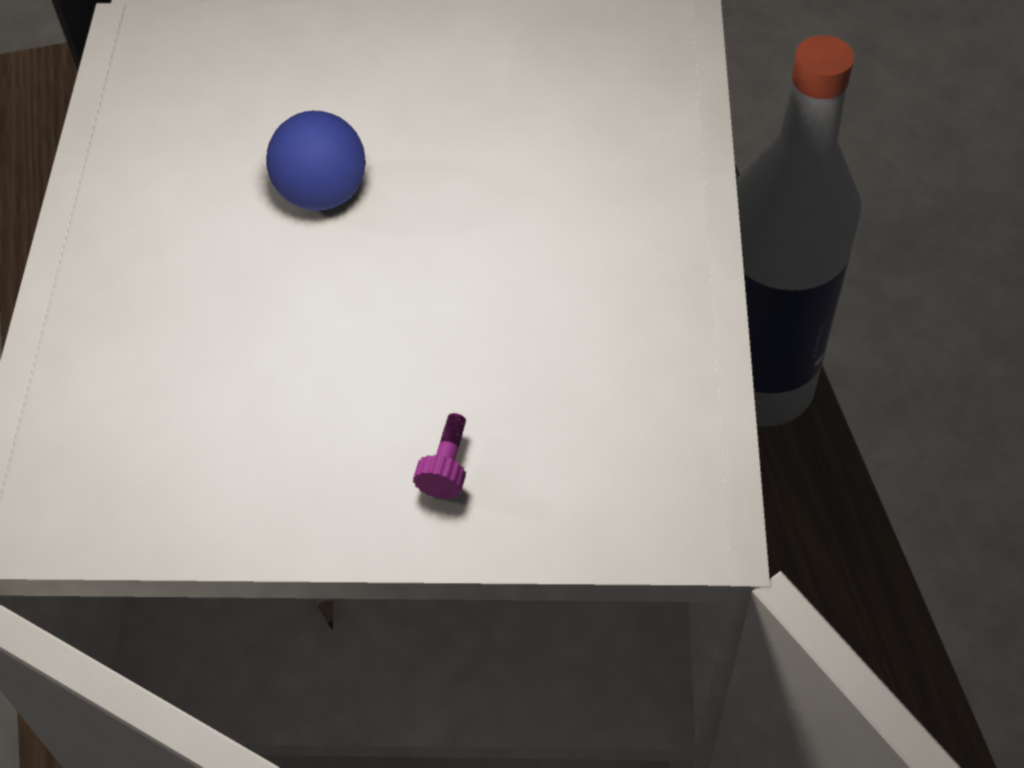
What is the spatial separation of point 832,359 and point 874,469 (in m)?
0.19

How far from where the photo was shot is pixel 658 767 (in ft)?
2.78

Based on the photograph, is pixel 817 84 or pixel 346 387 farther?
pixel 817 84

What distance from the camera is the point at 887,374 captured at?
2.09 m

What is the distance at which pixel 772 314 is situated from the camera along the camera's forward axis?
2.923 ft

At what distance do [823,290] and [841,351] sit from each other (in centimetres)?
127.0

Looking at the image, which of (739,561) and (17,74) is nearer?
(739,561)

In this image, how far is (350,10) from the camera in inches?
28.25

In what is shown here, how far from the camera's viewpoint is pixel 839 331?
213.4 cm

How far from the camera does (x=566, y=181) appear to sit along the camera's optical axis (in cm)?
65.1

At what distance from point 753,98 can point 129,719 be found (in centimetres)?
204.8

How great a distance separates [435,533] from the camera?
553 mm

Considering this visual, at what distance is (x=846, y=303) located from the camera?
216.2 centimetres

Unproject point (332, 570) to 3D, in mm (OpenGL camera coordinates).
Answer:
(-67, -69, -545)

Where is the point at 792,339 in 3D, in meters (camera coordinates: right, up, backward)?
(0.174, 0.028, -0.911)

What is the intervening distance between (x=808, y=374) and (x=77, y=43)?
1.865 ft

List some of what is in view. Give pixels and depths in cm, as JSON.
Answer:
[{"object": "bolt", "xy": [443, 465], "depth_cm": 54.8}]

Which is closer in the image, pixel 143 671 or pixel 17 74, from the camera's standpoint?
pixel 143 671
